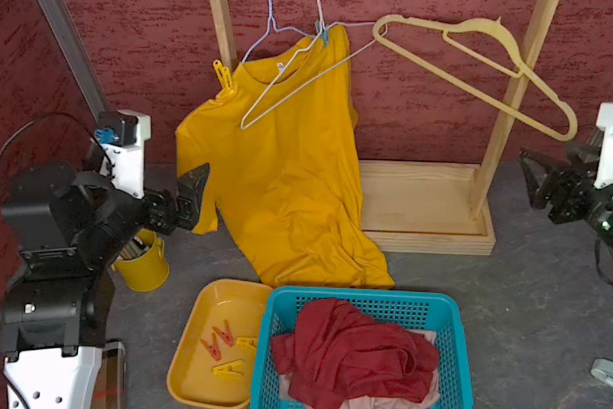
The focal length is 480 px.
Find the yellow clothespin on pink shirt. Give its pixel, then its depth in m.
(227, 367), 0.885 m
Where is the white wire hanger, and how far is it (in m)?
(244, 125), 0.781 m
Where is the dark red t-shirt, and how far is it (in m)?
(335, 358), 0.765 m
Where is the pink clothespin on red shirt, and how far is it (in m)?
(227, 336), 0.924 m
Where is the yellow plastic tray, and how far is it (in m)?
(212, 368), 0.881 m
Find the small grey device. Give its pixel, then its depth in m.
(606, 371), 0.876 m
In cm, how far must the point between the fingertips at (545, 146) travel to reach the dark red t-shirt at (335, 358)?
44.5
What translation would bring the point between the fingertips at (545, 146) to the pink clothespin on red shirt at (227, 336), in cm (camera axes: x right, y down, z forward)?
-47.9, 32.4, 31.4
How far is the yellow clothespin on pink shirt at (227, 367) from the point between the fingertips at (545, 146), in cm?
66.1
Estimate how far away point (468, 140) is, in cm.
119.1
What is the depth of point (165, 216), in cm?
54.6
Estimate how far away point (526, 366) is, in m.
0.909
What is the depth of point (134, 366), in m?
0.897
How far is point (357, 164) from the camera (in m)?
1.023
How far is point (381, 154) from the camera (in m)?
1.232
